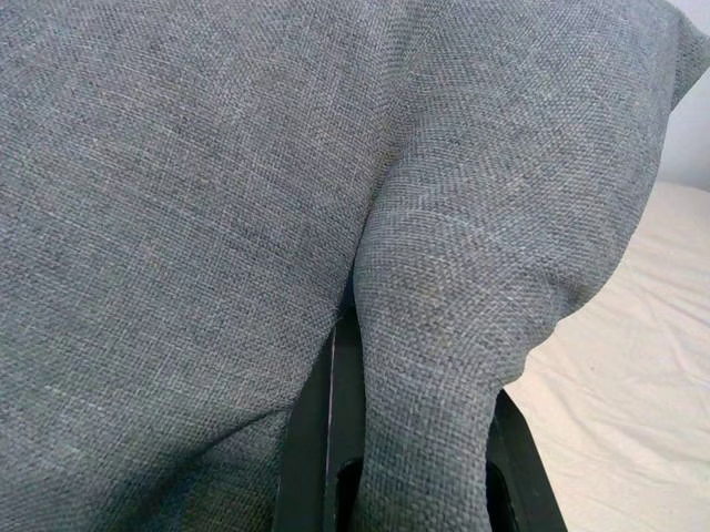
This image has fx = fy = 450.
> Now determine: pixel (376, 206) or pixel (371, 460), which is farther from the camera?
Pixel (376, 206).
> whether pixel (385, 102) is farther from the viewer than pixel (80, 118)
Yes.
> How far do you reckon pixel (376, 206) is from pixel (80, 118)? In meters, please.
0.056 m.
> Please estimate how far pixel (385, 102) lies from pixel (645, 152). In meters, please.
0.057 m.
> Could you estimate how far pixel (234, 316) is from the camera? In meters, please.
0.084 m.
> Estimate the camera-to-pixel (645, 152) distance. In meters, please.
0.097 m.
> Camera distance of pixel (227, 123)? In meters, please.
0.088 m.
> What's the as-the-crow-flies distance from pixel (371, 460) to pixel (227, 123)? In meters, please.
0.066 m.
